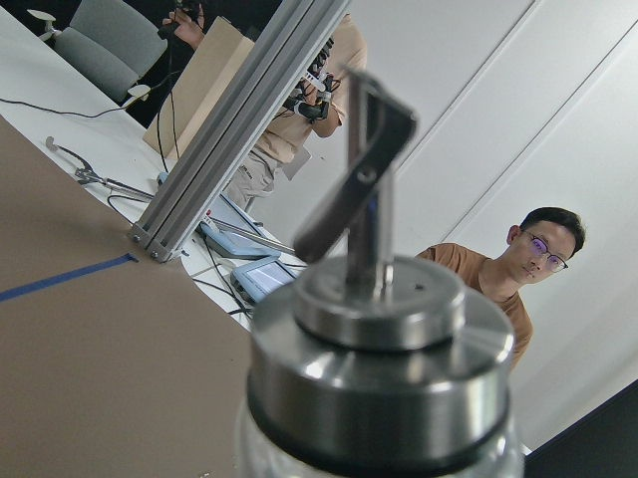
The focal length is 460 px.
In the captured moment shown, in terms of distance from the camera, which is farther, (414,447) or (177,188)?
(177,188)

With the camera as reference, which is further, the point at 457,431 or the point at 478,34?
the point at 478,34

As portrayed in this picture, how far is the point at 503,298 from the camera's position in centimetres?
152.8

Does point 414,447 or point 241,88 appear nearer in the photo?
point 414,447

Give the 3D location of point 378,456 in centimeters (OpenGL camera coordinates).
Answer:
(1.8, -6.7, -14.1)

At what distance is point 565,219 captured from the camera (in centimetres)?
141.8

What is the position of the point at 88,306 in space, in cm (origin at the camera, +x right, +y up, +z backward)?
(-23.8, -7.1, -47.4)

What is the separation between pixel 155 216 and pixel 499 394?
1.755 feet

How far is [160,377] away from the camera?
1.508ft

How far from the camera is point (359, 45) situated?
5.467 ft

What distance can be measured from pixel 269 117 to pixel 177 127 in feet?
2.598

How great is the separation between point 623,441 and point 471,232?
6.037 feet

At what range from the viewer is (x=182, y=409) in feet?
1.457

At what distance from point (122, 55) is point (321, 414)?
2.647m

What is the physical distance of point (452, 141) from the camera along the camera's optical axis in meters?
2.377

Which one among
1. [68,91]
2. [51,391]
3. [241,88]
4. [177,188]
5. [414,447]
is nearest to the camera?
[414,447]

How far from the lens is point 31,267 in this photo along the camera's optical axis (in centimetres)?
46.6

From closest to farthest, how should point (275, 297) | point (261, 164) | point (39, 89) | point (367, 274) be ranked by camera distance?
1. point (367, 274)
2. point (275, 297)
3. point (39, 89)
4. point (261, 164)

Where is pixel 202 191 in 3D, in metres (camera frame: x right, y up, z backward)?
(-0.149, 0.058, -0.587)

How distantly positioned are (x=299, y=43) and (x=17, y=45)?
1.130 metres

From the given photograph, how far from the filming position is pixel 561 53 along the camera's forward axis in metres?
2.216

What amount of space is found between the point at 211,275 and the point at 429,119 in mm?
1802

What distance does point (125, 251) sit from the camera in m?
0.590
